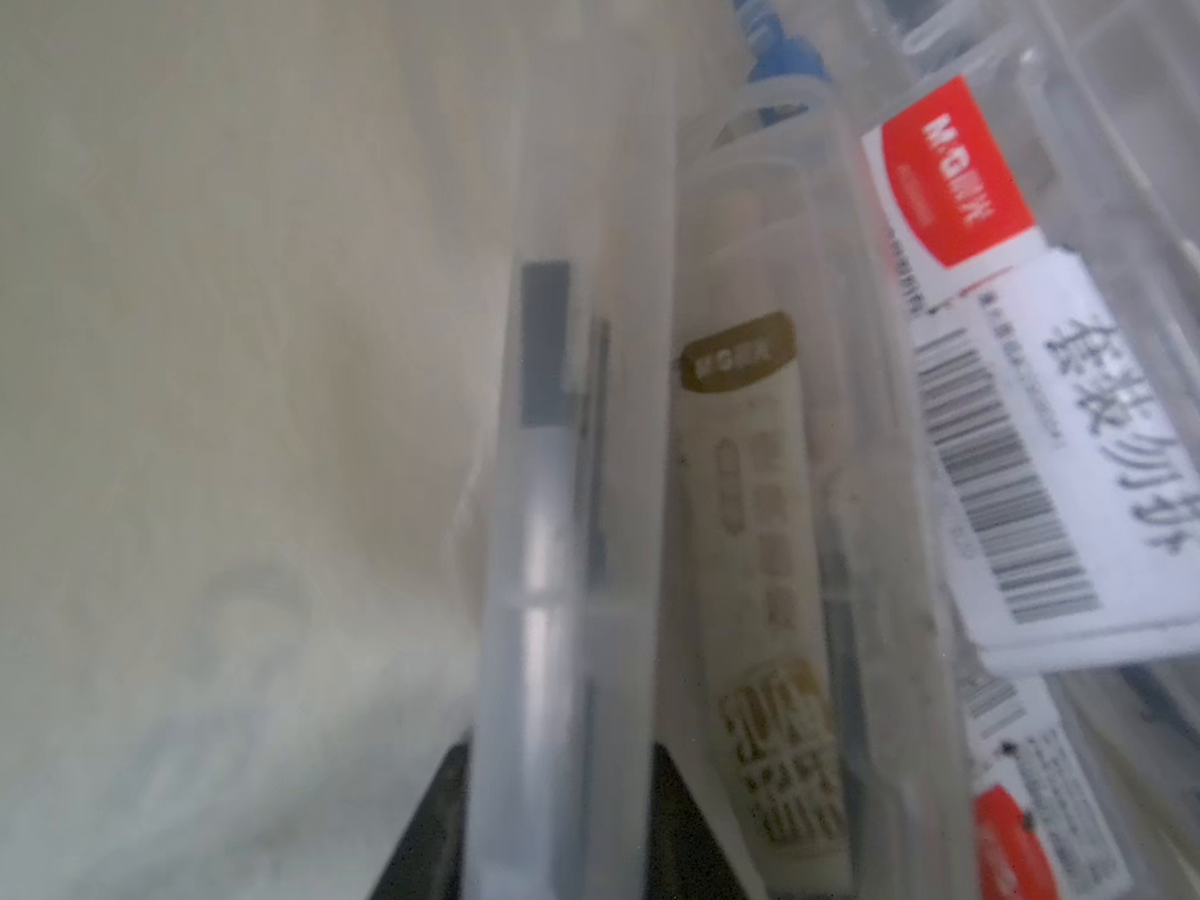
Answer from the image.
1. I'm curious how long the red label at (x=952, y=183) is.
2.1 cm
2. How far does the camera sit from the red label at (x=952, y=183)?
8.1 cm
